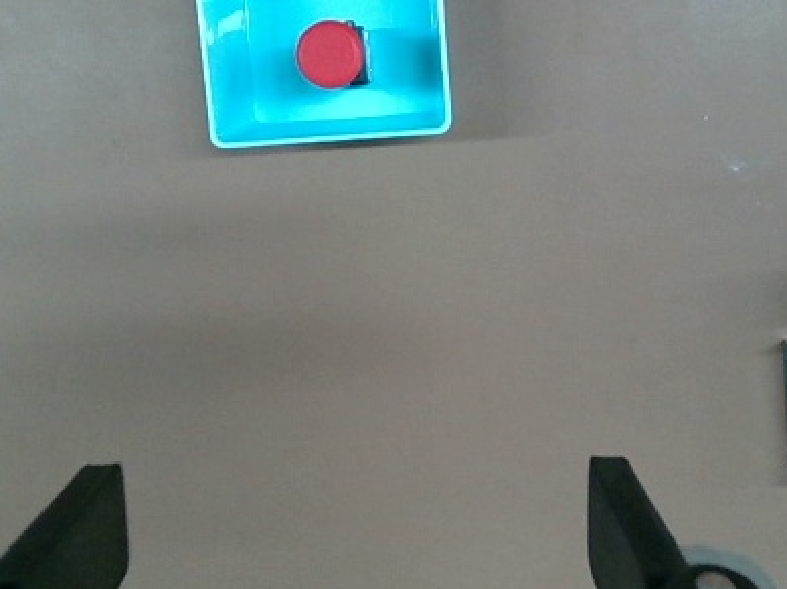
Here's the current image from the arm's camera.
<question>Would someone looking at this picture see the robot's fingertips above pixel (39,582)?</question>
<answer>Yes.</answer>
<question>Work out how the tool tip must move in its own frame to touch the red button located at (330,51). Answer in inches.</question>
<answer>Move the gripper 1.4 in left, 4.4 in up and 11.6 in forward.</answer>
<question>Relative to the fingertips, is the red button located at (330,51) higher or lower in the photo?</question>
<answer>The red button located at (330,51) is higher in the photo.</answer>
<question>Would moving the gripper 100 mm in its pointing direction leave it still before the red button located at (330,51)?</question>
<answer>yes</answer>
